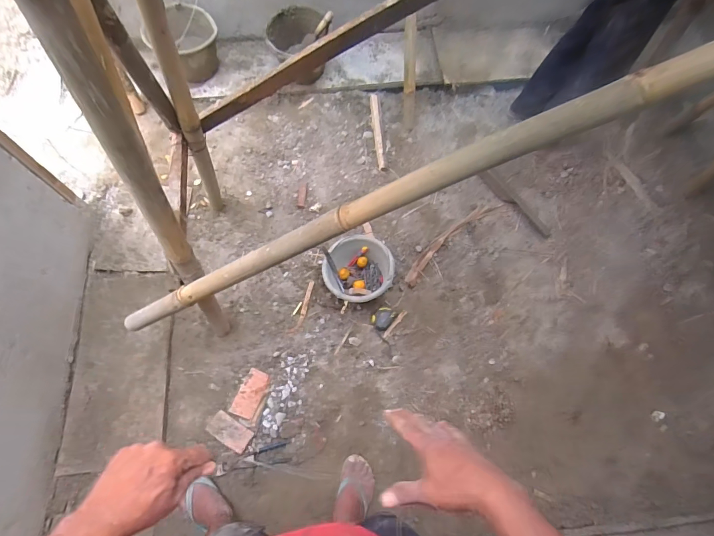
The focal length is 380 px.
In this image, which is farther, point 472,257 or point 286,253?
point 472,257

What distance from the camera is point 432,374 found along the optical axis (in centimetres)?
137.9

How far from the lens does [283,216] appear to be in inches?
63.33

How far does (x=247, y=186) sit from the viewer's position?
1.658 metres

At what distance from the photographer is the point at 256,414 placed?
4.239 feet

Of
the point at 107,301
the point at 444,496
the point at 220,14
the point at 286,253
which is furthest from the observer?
the point at 220,14

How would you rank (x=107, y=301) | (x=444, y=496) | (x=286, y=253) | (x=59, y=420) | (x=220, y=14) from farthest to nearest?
(x=220, y=14)
(x=107, y=301)
(x=59, y=420)
(x=286, y=253)
(x=444, y=496)

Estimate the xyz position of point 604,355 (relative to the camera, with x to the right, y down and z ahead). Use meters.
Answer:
(0.903, 0.319, 1.394)

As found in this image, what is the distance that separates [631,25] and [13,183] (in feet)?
6.477

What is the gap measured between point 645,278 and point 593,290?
0.750 ft

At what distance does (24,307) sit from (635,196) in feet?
7.591

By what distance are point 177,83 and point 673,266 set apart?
1.925 metres

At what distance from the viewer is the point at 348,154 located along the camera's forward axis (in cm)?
175.8

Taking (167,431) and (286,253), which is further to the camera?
(167,431)

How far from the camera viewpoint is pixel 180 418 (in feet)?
4.166

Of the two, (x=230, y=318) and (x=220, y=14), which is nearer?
(x=230, y=318)

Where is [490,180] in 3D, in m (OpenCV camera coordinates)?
(0.589, -0.387, 1.680)

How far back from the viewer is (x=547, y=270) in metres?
1.526

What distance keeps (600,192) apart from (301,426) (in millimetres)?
1572

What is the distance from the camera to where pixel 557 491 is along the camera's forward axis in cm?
121.2

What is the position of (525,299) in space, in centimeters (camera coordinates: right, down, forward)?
(65.5, 12.3, 148.6)

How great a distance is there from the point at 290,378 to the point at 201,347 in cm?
34.2

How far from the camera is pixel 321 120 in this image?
181.6 centimetres
